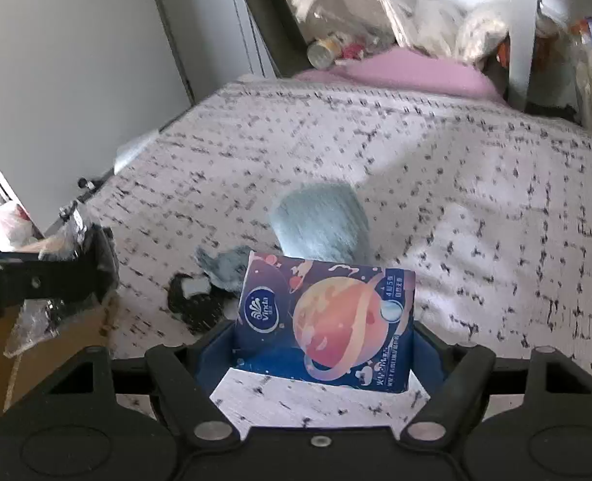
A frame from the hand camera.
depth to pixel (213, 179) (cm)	44.8
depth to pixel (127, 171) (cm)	50.9
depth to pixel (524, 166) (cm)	32.9
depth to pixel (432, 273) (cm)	27.2
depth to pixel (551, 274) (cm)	24.1
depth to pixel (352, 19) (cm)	66.3
